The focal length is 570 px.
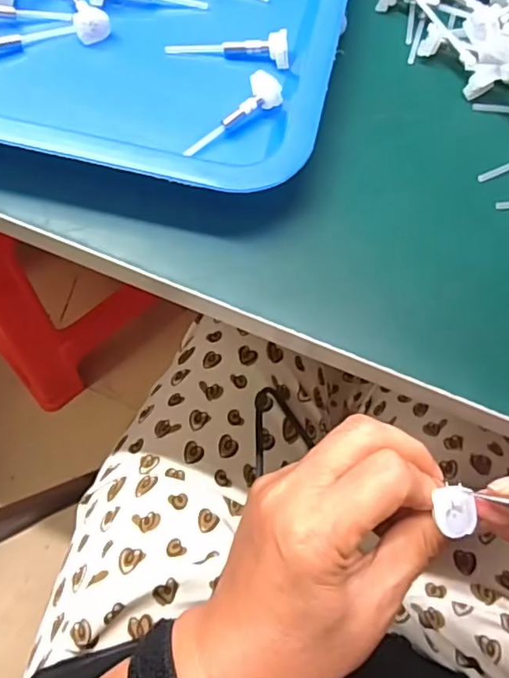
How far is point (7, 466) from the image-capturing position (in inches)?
38.02

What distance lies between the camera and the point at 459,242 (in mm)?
284

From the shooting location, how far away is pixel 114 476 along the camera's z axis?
18.54 inches

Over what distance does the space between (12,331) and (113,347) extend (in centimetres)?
24.4

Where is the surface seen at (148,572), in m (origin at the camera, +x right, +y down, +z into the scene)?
(-0.073, 0.159, 0.405)

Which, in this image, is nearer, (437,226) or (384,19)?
(437,226)

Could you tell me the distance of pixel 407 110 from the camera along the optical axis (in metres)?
0.314

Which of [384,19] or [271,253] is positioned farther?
[384,19]

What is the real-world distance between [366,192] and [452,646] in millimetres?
307

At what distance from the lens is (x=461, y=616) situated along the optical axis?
414 millimetres

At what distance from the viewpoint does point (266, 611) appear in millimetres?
223

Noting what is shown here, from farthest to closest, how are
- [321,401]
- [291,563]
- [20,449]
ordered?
[20,449], [321,401], [291,563]

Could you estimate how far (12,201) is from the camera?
0.275m

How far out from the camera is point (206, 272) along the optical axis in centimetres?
26.8

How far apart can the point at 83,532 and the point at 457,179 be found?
0.371m

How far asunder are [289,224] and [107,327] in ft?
2.105

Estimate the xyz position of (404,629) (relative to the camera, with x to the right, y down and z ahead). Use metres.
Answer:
(0.101, 0.195, 0.405)

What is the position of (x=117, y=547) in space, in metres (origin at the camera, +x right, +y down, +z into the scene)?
(-0.098, 0.148, 0.422)

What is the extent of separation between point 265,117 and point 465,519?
8.48 inches

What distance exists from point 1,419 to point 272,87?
2.909ft

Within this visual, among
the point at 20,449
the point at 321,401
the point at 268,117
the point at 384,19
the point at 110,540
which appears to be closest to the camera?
the point at 268,117

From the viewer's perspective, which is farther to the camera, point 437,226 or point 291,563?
point 437,226

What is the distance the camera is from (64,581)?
0.438 m
